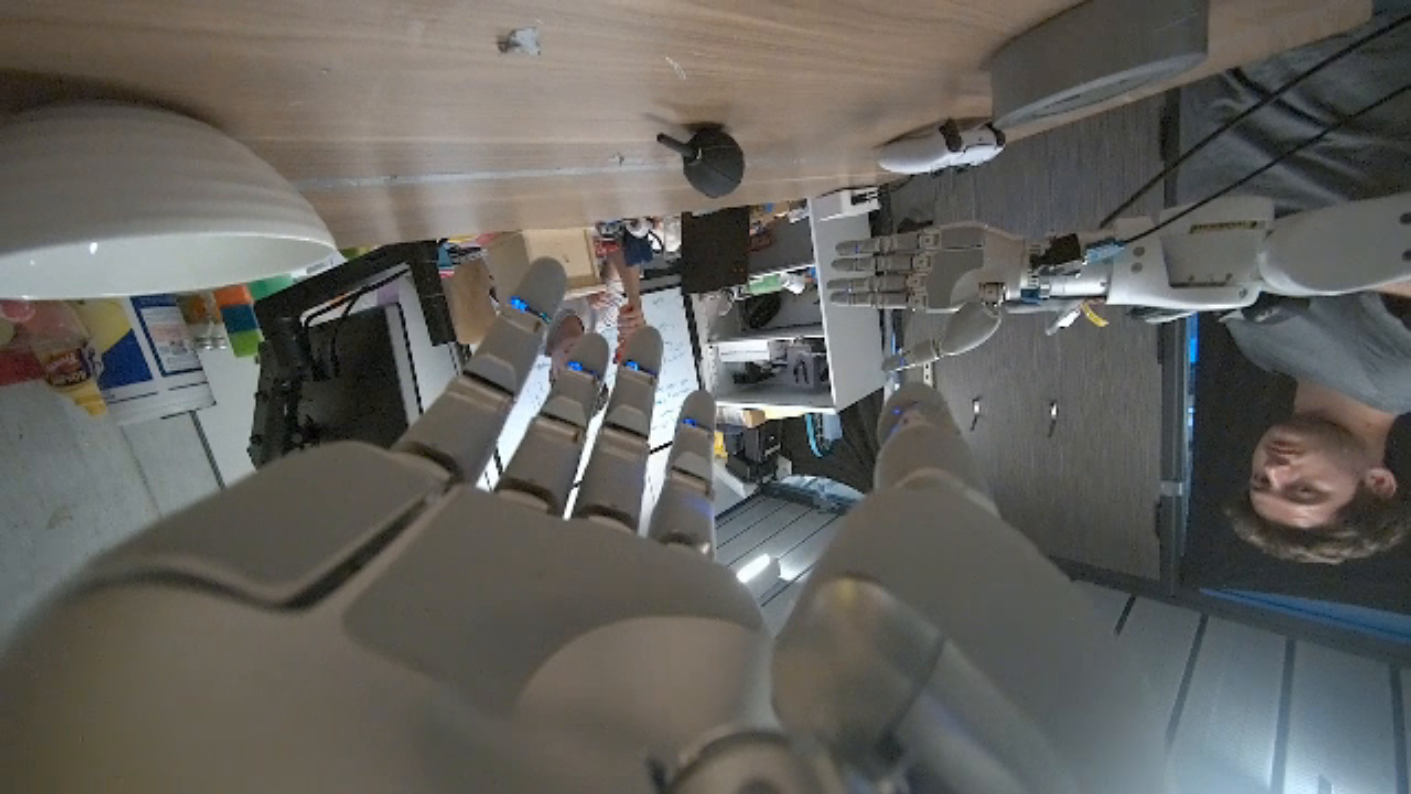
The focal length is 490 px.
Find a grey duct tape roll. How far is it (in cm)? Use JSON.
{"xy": [1096, 54], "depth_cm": 35.7}
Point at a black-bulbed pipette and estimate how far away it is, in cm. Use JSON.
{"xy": [711, 162], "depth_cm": 43.0}
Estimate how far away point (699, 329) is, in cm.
275.5
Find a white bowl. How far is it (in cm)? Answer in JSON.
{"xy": [153, 210], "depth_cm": 20.1}
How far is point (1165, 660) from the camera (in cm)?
185.3
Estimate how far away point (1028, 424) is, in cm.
220.6
